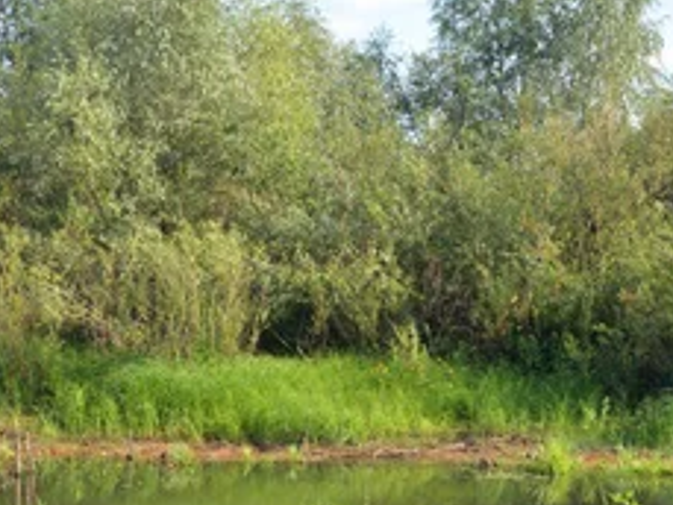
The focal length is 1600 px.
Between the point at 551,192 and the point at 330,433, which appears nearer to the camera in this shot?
the point at 330,433

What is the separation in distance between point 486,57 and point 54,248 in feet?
82.5

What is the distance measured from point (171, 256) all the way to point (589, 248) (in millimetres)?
7290

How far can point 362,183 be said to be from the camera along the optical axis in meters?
29.0

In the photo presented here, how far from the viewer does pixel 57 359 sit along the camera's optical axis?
82.9ft

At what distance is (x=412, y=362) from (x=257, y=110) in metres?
7.08

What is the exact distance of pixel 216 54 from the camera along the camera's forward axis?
101 ft

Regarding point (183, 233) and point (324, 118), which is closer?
point (183, 233)

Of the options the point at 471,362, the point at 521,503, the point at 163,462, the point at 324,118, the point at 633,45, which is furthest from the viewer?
the point at 633,45

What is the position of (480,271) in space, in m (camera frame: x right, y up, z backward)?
(2.39, -0.32, -27.05)

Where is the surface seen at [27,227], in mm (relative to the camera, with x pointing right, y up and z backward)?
(-5700, 461, -29311)

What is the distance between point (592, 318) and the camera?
26.5 metres

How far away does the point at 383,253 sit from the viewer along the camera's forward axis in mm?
27397

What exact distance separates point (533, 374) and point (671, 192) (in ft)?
17.6

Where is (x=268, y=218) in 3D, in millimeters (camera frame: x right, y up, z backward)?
(-1217, 608, -28807)

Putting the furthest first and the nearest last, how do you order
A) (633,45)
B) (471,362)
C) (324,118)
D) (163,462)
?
(633,45), (324,118), (471,362), (163,462)

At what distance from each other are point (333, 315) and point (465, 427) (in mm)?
4186

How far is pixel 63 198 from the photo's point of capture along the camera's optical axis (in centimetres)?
2930

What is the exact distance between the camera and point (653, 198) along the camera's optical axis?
2916cm

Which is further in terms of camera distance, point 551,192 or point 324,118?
point 324,118

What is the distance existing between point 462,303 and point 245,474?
7786mm

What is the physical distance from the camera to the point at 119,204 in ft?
94.3

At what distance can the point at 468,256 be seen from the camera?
27.5 metres
